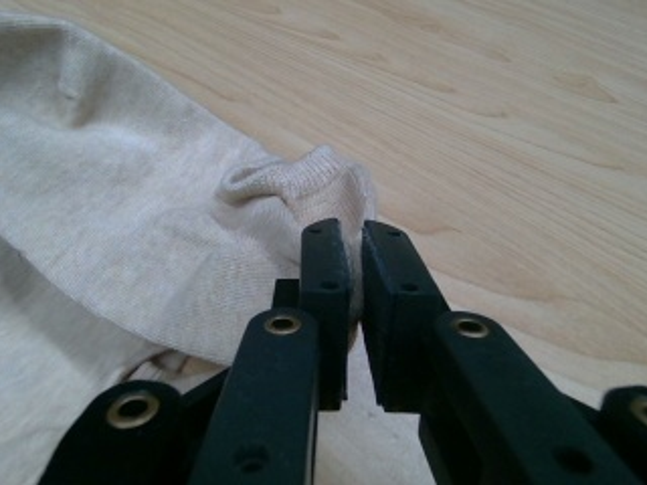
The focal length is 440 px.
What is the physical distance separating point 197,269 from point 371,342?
0.147 ft

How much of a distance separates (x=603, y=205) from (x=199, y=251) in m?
0.194

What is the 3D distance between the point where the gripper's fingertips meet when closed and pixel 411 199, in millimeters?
99

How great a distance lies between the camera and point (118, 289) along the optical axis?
0.105 metres

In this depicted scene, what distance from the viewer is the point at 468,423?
2.26 inches

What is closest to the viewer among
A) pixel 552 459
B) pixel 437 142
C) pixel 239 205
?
pixel 552 459

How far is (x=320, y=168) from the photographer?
0.387 ft

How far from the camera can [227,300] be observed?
0.319 feet

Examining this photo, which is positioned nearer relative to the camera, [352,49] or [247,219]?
[247,219]

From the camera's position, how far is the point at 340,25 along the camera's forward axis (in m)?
0.293

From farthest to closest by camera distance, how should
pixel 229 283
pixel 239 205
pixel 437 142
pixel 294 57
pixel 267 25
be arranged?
pixel 267 25 → pixel 294 57 → pixel 437 142 → pixel 239 205 → pixel 229 283

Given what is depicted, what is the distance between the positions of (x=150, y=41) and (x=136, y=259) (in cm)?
20.7

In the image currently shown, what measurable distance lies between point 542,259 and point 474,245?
0.096 feet

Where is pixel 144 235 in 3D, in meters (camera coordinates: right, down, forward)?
(-0.048, -0.002, 0.117)

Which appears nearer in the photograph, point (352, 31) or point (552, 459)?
point (552, 459)

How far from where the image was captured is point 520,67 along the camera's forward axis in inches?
11.03

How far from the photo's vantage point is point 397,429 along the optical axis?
0.140m

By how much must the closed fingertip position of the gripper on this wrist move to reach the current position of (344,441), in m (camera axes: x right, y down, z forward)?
(0.000, 0.056, 0.024)

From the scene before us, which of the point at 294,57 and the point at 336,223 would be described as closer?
the point at 336,223

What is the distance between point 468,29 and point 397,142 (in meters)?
0.140

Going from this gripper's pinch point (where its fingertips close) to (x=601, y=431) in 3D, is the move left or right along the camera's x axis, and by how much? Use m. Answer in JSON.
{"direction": "right", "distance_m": 0.031}

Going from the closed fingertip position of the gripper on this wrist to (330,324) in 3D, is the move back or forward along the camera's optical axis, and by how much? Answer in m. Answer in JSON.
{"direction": "back", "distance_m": 0.037}

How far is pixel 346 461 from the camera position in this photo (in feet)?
0.438

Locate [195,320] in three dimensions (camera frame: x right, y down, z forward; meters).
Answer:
(-0.028, 0.017, 0.096)

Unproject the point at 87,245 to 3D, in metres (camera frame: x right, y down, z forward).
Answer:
(-0.064, 0.001, 0.118)

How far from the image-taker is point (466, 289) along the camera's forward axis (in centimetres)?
17.5
